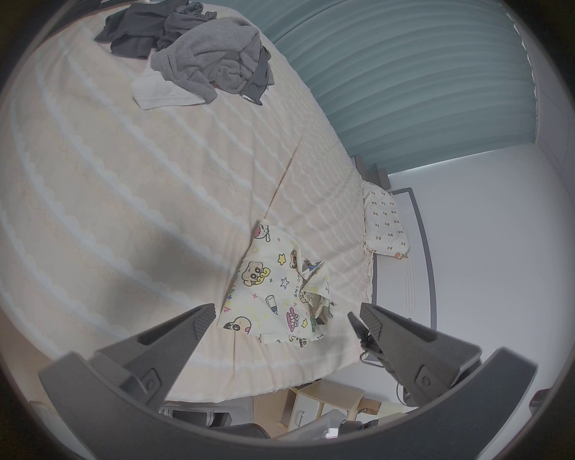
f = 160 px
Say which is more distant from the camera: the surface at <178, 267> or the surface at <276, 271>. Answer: The surface at <276, 271>.
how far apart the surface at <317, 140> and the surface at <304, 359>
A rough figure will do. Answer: 33 in.
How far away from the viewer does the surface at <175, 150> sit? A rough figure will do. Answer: 8 in.
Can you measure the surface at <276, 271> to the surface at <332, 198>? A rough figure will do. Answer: 19 in.
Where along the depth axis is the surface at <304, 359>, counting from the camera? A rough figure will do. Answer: 14 in.
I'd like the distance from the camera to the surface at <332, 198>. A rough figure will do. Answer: 26 in.
